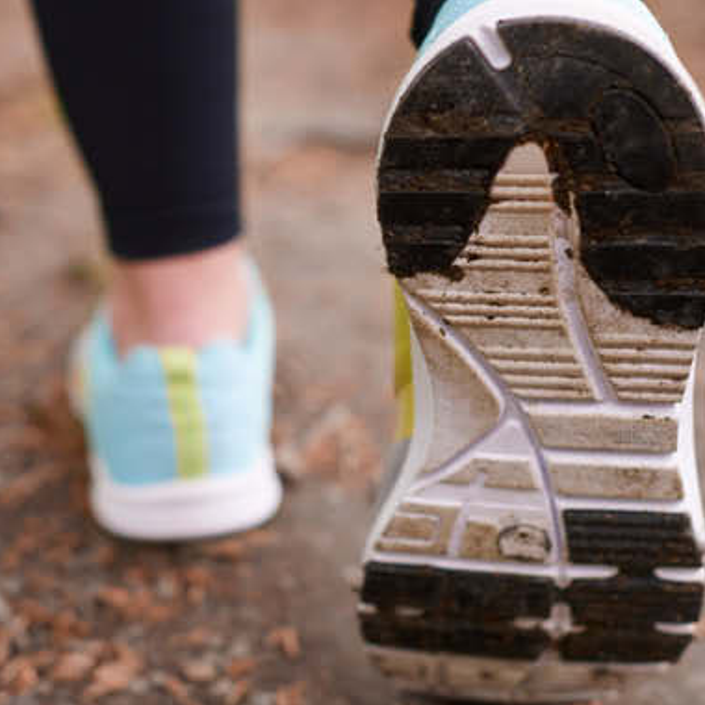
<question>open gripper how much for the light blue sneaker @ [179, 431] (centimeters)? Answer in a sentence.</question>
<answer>The breadth of the light blue sneaker @ [179, 431] is about 8.1 centimeters.</answer>
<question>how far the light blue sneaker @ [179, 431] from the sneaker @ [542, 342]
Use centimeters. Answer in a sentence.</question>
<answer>Between the light blue sneaker @ [179, 431] and the sneaker @ [542, 342], the distance is 21.6 centimeters.</answer>
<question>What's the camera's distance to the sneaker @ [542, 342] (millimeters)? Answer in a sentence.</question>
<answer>Relative to the camera, the sneaker @ [542, 342] sits at a depth of 393 millimeters.</answer>
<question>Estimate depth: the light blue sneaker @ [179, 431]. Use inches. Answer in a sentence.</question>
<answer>From where the picture was taken, the light blue sneaker @ [179, 431] is about 22.5 inches away.</answer>
